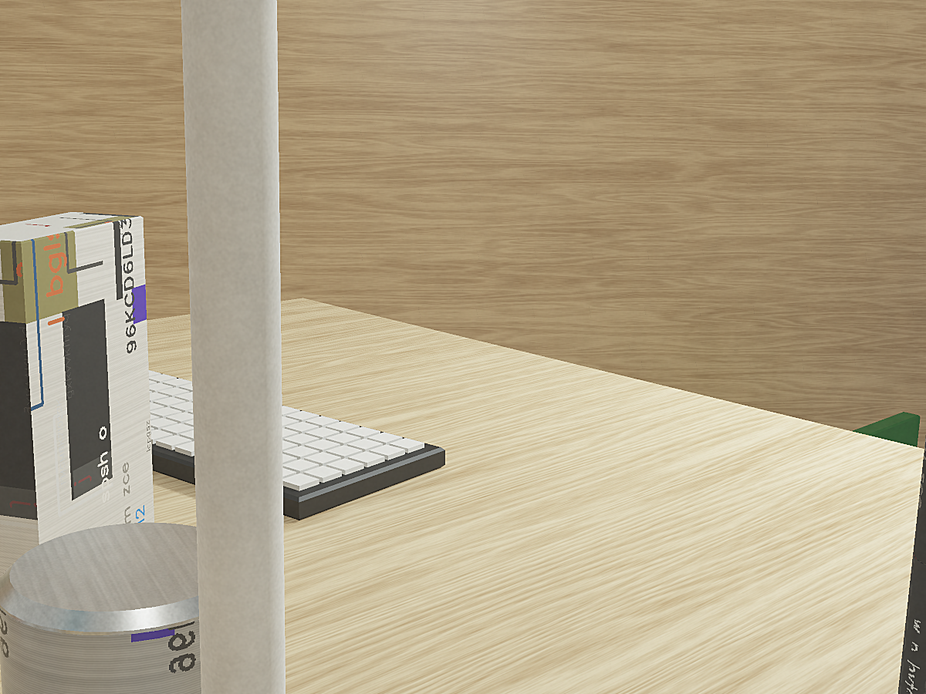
Estimate the distance that separates the box near (72, 379) and the spot at pixel (884, 325). Use metres. Digits only. -> 3.22
Is the box near (72, 379) set back farther from the camera than the spot at pixel (59, 209)? Return a boolean. -> false
Depth-wise, the spot at pixel (884, 325) or the spot at pixel (356, 477): which comes first? -> spot at pixel (356, 477)
Measure the straight-line distance from the spot at pixel (716, 70) to the spot at pixel (59, 209). Use metres. Digits only. -> 1.72
How far back from the lens is the spot at pixel (716, 70)? Use metres. Digits only. -> 3.24
Between the spot at pixel (206, 26) and the spot at pixel (394, 469), which is further from where the shot was taken? -> spot at pixel (394, 469)
